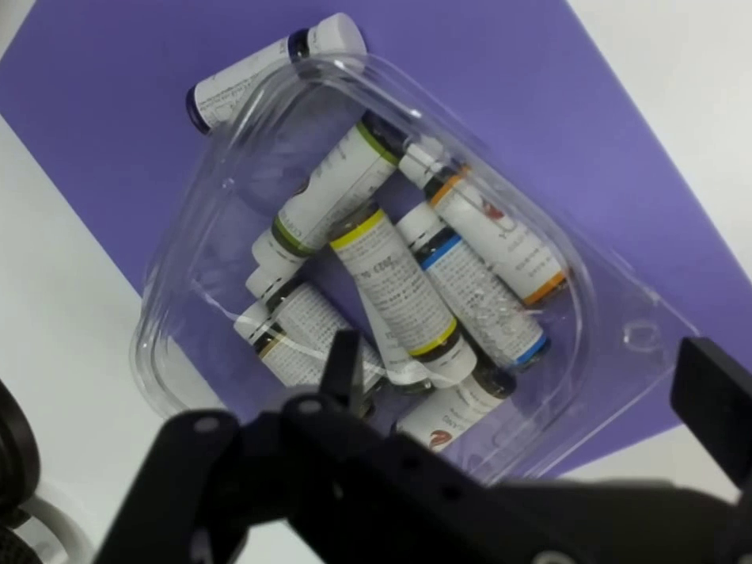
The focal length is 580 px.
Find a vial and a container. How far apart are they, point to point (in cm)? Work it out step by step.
Vial: at (369, 246), depth ≈ 21.6 cm
Container: at (612, 325), depth ≈ 18.0 cm
Difference across the image ≈ 8.3 cm
Depth difference = 21.6 - 18.0 = 3.6 cm
Straight-line distance = √(difference across the image² + depth difference²) = √(8.3² + 3.6²) = 9.0 cm
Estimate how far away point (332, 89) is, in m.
0.234
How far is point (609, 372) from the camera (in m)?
0.181
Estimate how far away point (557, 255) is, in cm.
22.1
